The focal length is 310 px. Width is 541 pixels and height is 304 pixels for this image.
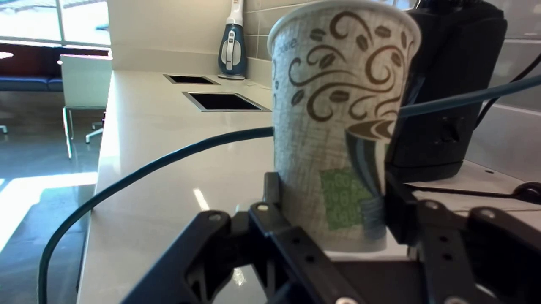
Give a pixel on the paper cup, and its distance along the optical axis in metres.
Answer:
[342, 93], 0.131 metres

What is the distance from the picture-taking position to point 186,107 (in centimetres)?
78.2

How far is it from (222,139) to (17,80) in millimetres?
3926

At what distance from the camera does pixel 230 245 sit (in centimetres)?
11.4

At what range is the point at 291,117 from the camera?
142 mm

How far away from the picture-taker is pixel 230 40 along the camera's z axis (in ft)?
4.703

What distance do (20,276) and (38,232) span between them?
37.1cm

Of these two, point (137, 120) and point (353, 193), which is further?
point (137, 120)

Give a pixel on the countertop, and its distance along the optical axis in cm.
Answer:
(147, 118), 64.2 cm

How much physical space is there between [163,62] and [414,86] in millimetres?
1330

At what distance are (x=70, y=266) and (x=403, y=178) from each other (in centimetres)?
157.8

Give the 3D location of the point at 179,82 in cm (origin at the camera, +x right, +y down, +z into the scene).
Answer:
(-35.1, -27.1, 117.8)

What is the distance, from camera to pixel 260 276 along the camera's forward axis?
119 mm

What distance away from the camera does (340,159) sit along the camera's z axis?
5.33 inches

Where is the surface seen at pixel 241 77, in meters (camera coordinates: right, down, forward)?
(-0.145, -0.360, 1.461)

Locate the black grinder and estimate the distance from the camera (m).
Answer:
(456, 59), 0.378 m

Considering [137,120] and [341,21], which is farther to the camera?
[137,120]

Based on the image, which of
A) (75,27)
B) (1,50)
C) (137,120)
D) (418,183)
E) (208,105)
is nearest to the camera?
(418,183)

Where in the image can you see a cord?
(190, 150)

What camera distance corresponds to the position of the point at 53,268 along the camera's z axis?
4.657 feet

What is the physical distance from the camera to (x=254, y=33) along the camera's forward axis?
1.435m
